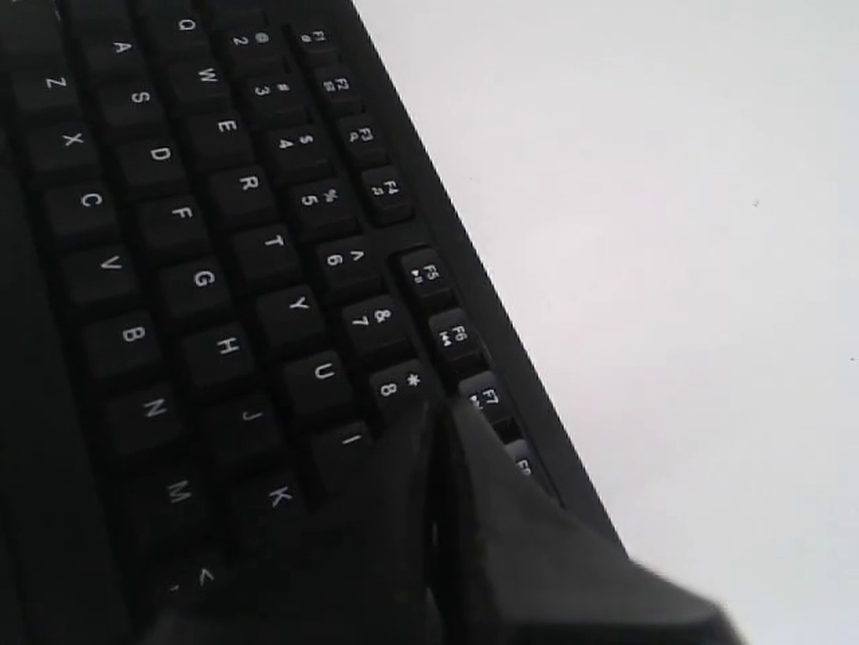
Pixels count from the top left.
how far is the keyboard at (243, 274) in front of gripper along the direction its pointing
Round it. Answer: 6 cm
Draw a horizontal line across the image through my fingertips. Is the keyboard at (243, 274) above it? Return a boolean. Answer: true
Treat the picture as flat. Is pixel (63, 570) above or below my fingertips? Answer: below
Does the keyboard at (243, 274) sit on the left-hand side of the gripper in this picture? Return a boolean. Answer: true
